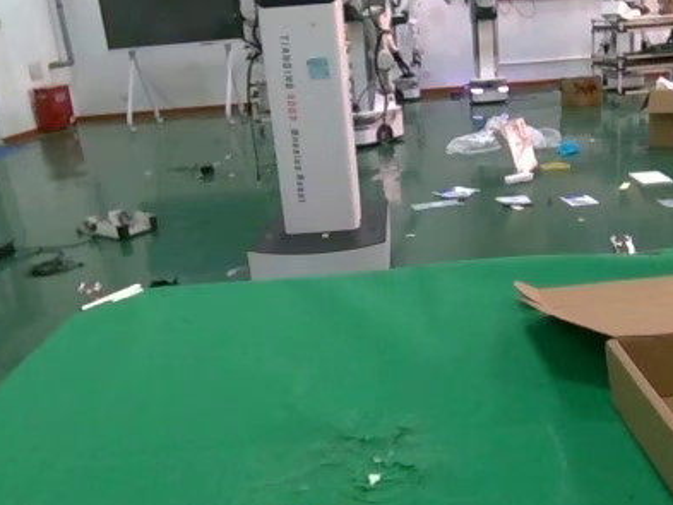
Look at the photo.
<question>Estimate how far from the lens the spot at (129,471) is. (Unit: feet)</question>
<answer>Along the camera's viewing axis, the spot at (129,471) is 1.6 feet out.</answer>
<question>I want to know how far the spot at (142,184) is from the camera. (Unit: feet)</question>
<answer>Relative to the camera, the spot at (142,184) sits at a depth of 15.2 feet.</answer>
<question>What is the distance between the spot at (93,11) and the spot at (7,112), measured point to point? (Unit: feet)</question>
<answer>distance from the spot at (93,11) to the spot at (7,112) is roughly 4.0 feet</answer>
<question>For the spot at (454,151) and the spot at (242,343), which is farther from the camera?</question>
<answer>As for the spot at (454,151) and the spot at (242,343), the farther away is the spot at (454,151).</answer>
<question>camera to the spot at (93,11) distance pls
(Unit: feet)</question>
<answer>Seen from the camera, the spot at (93,11) lies at a depth of 21.1 feet.</answer>
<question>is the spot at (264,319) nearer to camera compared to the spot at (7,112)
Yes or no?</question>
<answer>yes</answer>
